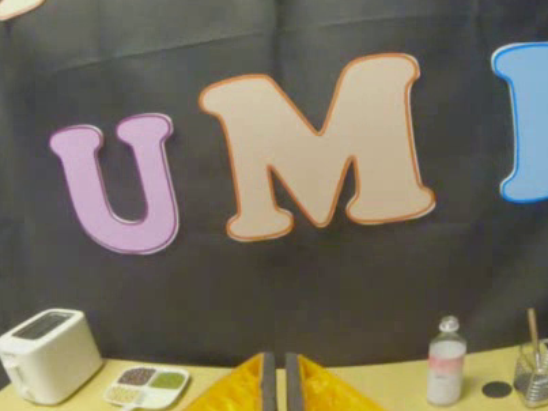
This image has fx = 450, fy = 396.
- If you measured from the camera, how much farther would the surface at (21, 97) be than the surface at (346, 59)?
- 0.135 m
- Does the surface at (140, 377) fall at a range of less than 1.2 m from the camera? True or false?
- true
- Using depth, how far is the surface at (445, 109) from the surface at (346, 59)?
- 0.190 m
